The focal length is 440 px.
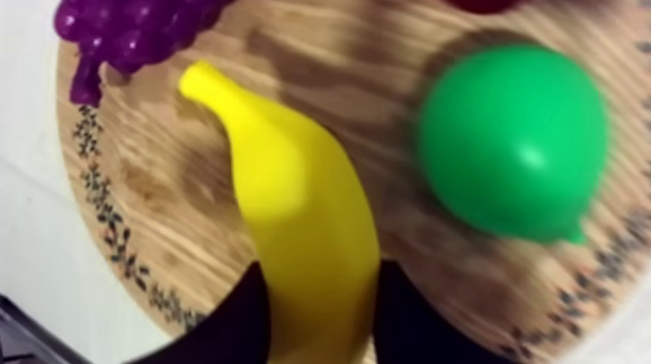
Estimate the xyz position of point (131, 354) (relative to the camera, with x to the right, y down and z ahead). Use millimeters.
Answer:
(-138, 120, 270)

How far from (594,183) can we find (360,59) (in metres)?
0.10

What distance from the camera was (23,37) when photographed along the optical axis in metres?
0.21

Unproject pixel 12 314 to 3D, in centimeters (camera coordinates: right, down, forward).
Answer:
(-28.7, 11.8, 31.2)

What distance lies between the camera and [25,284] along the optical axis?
0.931ft

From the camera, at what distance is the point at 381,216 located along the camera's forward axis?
0.19 meters

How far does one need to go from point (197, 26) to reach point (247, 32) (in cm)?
2.9

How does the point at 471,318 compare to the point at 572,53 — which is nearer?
the point at 572,53

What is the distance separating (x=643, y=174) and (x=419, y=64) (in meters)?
0.10

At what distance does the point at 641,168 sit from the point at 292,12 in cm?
15.8

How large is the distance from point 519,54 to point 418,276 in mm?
116

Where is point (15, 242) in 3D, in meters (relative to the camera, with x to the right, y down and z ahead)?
(-0.237, 0.044, 0.270)

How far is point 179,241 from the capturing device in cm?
21.7

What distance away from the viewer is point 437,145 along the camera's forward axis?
0.13 meters

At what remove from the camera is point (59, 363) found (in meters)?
0.30

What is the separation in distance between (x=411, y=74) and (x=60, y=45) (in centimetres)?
17.5

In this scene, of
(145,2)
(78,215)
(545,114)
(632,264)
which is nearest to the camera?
(545,114)

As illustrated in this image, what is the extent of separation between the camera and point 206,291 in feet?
0.73

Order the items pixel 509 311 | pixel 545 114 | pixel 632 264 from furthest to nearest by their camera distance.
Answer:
pixel 509 311
pixel 632 264
pixel 545 114

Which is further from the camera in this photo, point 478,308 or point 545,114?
point 478,308

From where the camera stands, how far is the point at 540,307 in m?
0.18

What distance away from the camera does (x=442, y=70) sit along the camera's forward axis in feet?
0.54
